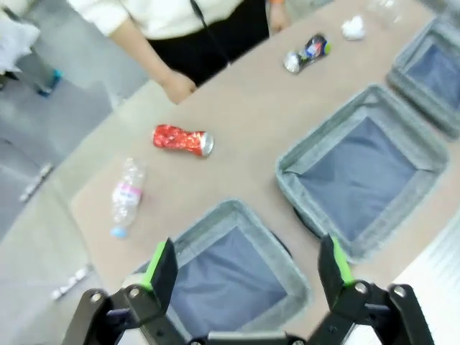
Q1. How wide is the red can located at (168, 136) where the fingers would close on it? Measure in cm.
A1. Roughly 4.0 centimetres

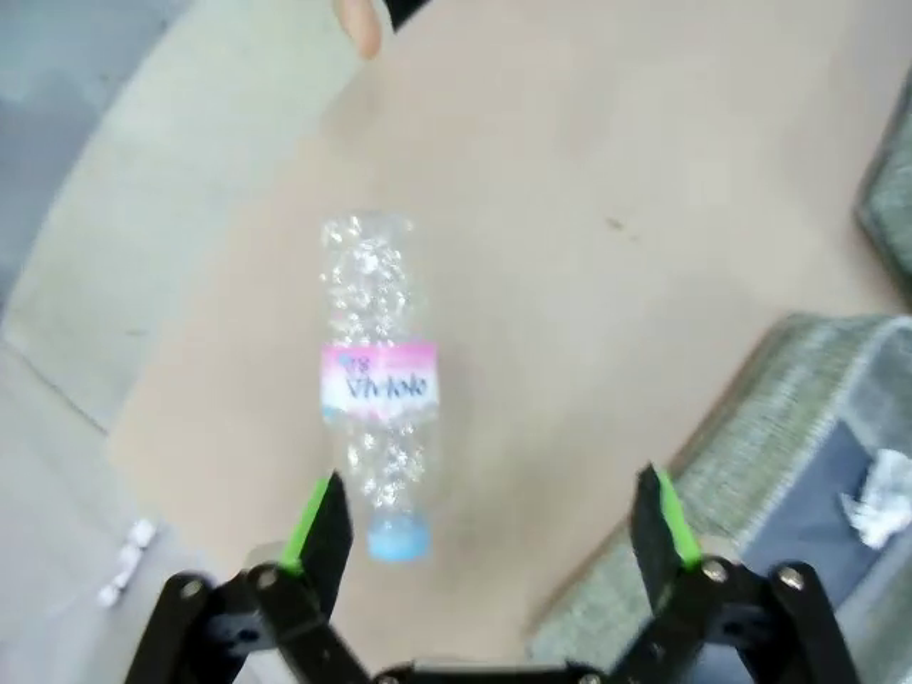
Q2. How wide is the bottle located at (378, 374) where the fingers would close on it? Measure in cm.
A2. Roughly 5.4 centimetres

